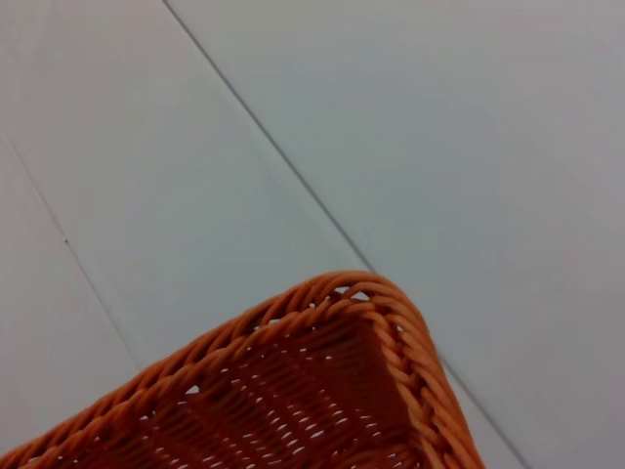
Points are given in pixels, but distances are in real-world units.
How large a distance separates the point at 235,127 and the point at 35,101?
0.288m

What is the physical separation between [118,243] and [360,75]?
0.973ft

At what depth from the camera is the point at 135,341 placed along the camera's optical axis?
584 mm

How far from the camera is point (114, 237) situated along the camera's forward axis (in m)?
0.611

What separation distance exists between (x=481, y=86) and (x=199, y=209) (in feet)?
0.898

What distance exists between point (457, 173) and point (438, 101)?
0.214 feet

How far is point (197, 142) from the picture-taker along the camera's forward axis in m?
0.572

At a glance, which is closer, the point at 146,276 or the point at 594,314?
the point at 594,314

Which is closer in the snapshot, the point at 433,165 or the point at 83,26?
the point at 433,165

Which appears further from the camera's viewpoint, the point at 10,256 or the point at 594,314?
the point at 10,256

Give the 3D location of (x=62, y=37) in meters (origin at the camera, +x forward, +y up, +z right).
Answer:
(0.691, 0.229, -0.296)

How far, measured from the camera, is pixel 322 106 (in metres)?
0.534

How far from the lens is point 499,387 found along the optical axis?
446mm

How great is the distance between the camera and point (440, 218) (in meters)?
0.469

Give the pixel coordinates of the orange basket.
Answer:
(322,392)

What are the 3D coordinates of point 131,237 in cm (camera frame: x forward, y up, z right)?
(60.0, -0.2, -19.0)

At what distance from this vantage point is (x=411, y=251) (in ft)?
1.569

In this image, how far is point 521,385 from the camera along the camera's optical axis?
0.438m
